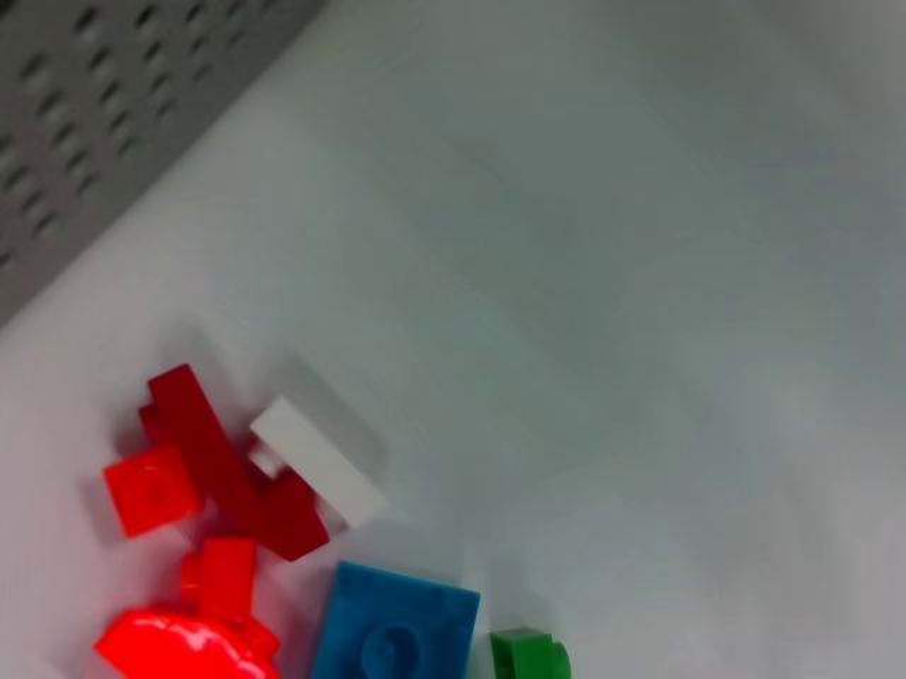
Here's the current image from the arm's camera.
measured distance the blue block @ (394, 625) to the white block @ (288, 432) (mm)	47
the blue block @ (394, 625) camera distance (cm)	18.4
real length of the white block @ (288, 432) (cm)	3.2
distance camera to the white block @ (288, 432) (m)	0.182
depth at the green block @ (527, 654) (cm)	18.3
